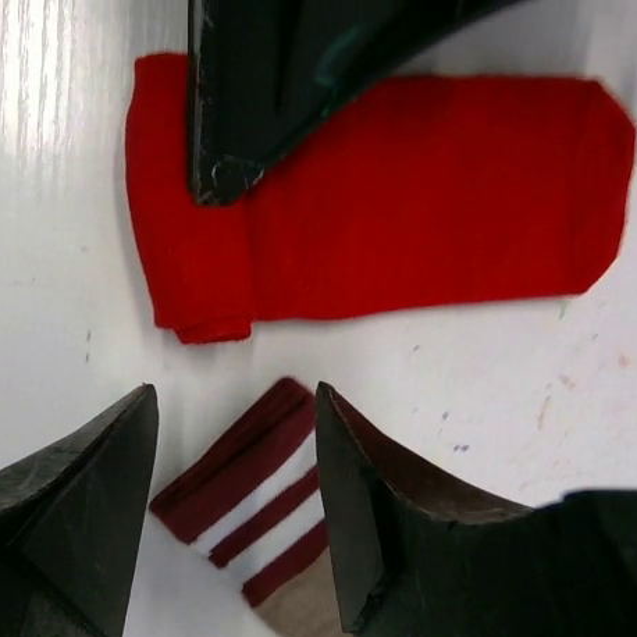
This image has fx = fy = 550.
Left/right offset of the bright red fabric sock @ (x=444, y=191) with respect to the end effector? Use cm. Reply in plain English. The side offset from the fingertips to the bright red fabric sock @ (x=444, y=191) works out to 7.3 centimeters right.
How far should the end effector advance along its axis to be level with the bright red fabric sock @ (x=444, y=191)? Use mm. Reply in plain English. Along the gripper's pointing direction, the bright red fabric sock @ (x=444, y=191) lies ahead of the fingertips by 83 millimeters.
